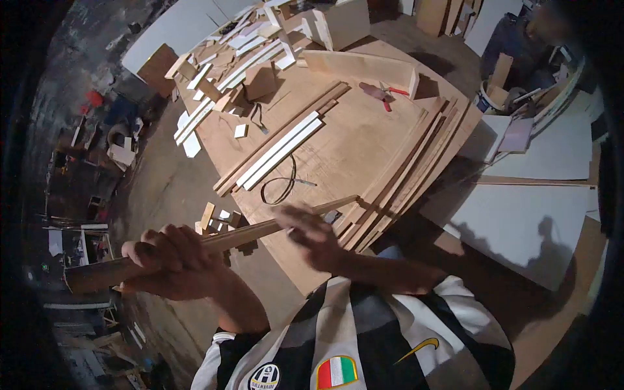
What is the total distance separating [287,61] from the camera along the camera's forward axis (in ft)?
3.212

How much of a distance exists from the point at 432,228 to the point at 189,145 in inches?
64.10

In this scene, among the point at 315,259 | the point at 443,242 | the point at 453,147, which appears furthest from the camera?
the point at 443,242

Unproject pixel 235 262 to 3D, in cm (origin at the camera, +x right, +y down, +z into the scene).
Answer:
(-68.5, 68.5, 166.2)

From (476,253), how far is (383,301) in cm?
87.9

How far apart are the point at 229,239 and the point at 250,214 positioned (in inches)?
25.62

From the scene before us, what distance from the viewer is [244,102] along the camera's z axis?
1.009m

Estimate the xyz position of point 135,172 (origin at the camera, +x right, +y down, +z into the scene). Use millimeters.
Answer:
(-3074, -268, 2497)

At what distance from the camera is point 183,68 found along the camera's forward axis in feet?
2.132

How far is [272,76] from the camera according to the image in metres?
1.010

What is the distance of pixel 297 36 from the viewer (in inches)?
36.14

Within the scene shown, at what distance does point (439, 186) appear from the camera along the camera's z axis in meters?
1.079

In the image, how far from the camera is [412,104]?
784 mm

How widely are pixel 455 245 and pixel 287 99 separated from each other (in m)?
1.249

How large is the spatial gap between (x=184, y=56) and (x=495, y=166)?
2.194 m

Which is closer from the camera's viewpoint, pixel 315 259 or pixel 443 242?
pixel 315 259

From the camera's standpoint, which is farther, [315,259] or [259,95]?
[259,95]

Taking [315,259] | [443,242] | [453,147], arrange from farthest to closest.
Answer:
1. [443,242]
2. [453,147]
3. [315,259]

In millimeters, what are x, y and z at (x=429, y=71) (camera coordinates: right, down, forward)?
(631, -610, 776)

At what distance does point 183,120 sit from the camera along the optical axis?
113.9 cm

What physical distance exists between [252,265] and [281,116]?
1.352 m

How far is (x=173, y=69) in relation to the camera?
630 mm
